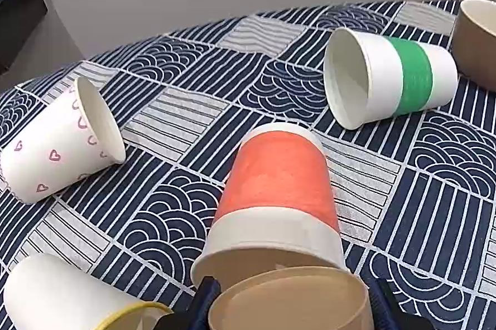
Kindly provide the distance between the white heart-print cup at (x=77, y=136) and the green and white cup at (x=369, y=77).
roughly 19.7 cm
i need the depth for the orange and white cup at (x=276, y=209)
roughly 14.4 cm
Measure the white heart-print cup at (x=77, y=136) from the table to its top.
roughly 7.0 cm
